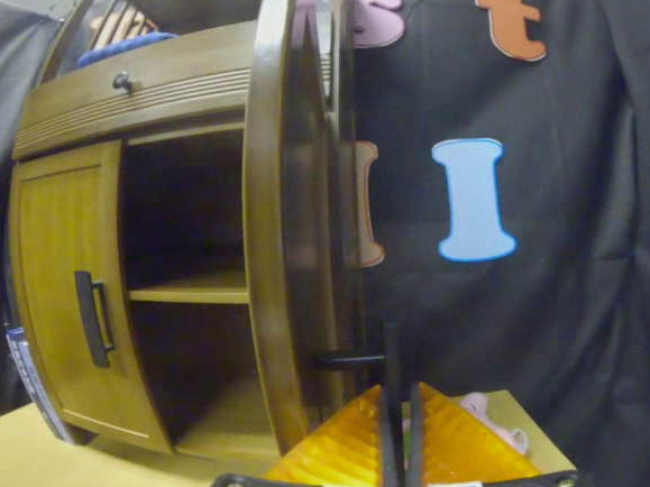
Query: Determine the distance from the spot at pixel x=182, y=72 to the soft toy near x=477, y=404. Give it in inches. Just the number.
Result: 31
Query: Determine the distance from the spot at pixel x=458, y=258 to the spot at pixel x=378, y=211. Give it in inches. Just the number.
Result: 8
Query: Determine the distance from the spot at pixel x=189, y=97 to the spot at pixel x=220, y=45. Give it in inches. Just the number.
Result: 3
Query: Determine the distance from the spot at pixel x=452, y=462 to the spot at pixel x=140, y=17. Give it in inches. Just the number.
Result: 46
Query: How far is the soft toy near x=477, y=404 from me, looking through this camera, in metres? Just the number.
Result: 0.58
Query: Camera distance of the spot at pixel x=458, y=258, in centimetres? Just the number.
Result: 75
